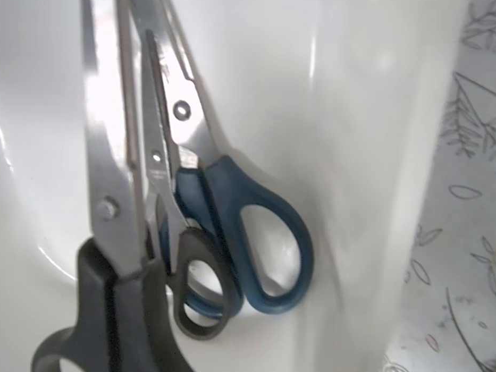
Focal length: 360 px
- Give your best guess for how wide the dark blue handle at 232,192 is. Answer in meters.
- ~0.031 meters
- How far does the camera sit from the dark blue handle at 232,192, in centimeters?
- ~13.9 centimeters
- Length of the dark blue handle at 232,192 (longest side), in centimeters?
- ~6.5 centimeters
